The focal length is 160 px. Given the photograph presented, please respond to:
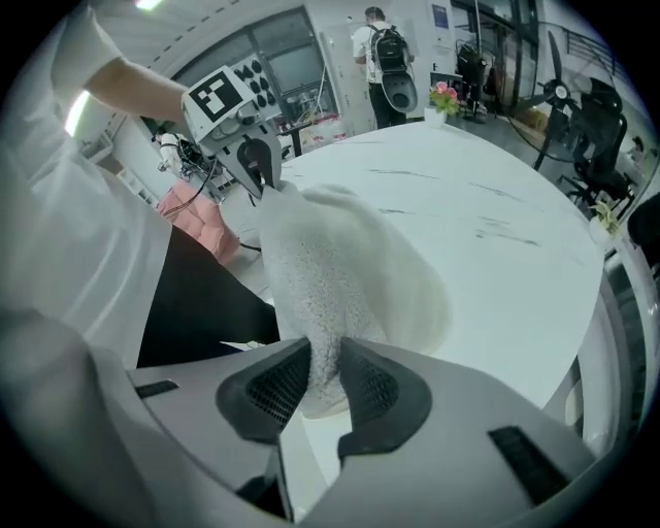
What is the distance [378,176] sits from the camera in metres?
0.27

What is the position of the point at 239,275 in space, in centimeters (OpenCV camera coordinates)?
(-76.6, 12.6, 124.5)

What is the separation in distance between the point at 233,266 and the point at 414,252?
4.995 ft

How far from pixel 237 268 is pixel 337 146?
129.9cm

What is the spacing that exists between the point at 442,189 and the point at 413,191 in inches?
2.21

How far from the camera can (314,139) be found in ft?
6.70

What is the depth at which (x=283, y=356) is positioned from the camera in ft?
0.26

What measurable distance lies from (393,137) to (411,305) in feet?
1.57

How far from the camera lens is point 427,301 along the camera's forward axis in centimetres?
14.4

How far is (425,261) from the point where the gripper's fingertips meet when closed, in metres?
0.14

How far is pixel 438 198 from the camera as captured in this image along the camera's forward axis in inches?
8.25

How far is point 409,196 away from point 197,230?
148.1 centimetres

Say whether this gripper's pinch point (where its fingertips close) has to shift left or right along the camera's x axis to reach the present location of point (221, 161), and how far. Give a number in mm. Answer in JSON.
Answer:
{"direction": "left", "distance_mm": 151}

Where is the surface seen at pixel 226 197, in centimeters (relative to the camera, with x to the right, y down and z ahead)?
(-177.7, -111.5, 233.3)

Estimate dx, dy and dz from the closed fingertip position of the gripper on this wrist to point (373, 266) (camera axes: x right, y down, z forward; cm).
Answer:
(5.8, -4.7, 6.4)

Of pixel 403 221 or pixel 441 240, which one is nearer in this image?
pixel 441 240

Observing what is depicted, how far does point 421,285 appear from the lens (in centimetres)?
15.2

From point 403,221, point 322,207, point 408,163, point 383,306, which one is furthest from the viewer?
point 408,163

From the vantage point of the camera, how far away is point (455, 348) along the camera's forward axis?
11.0 cm

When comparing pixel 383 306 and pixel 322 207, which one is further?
pixel 322 207

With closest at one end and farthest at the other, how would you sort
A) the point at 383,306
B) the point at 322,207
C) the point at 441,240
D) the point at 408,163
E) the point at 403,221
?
the point at 383,306 → the point at 441,240 → the point at 403,221 → the point at 322,207 → the point at 408,163

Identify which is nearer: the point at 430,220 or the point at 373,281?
the point at 373,281

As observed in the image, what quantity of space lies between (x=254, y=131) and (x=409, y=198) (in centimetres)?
26.6

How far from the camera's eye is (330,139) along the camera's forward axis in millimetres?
2029

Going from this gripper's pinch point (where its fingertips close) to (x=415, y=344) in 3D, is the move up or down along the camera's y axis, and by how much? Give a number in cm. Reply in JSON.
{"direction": "down", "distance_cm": 2.8}

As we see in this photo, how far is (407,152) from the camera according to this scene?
1.007 feet

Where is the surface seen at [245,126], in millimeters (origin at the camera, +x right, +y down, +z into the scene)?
(-124, -203, 174)
